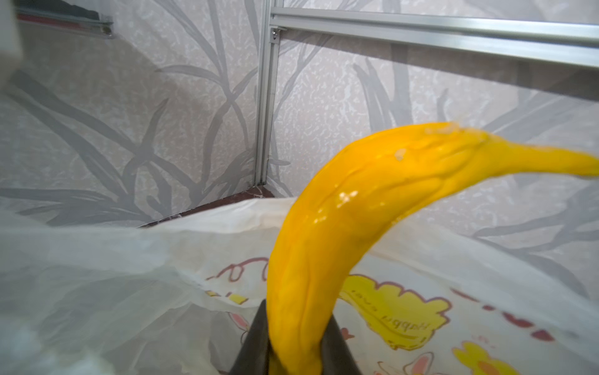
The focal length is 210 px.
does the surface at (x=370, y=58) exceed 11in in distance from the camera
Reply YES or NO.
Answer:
YES
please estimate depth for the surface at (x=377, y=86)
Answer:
Looks like 15in.
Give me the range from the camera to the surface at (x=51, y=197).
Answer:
Around 15in.
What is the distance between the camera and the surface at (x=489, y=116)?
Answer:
Somewhere near 11in.
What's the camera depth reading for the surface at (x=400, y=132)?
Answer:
3in or so.
